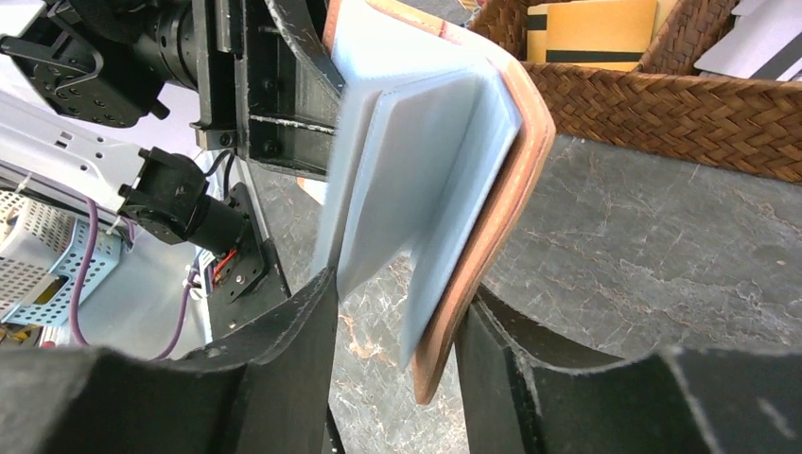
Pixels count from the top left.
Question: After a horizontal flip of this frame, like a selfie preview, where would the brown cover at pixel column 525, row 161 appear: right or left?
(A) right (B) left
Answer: B

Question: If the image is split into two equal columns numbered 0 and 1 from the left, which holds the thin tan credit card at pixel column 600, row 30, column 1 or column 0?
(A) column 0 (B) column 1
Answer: B

